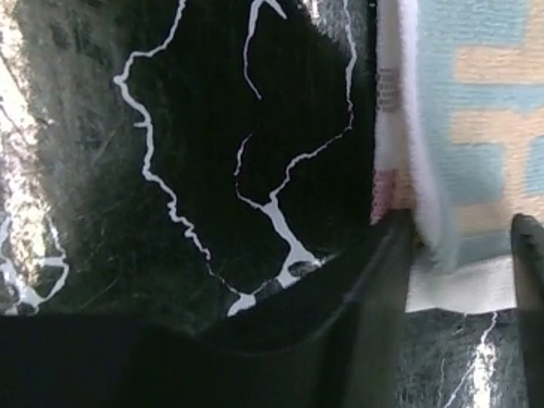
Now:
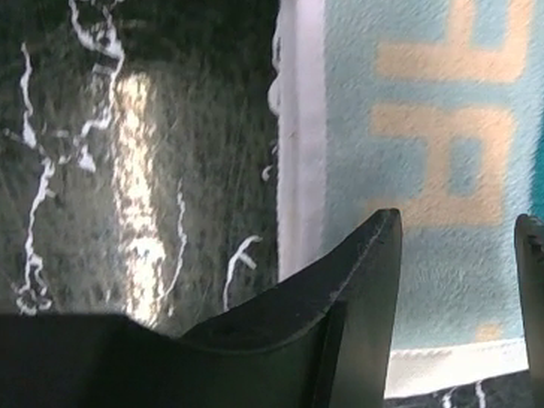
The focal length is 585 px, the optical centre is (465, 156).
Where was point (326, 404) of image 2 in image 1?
on the gripper
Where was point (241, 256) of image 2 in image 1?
out of view
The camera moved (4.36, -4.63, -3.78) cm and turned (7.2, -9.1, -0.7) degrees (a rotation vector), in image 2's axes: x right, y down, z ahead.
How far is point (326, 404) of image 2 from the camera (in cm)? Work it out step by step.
In image 1: it moves with the camera, so can't triangulate
Estimated depth ≈ 7.2 cm
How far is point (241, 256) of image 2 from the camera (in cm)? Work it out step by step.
In image 1: out of view, so can't triangulate
Estimated depth ≈ 16.8 cm
